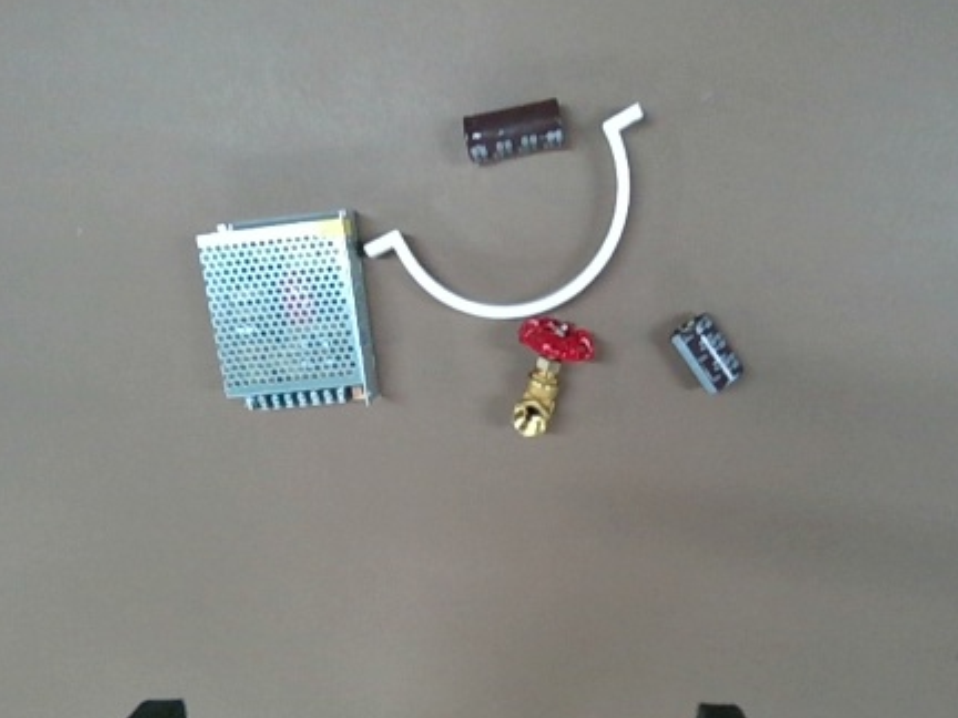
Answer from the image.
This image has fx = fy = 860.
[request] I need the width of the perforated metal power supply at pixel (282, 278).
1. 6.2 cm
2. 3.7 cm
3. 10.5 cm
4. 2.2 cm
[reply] 3. 10.5 cm
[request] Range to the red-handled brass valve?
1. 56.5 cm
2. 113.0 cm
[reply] 1. 56.5 cm
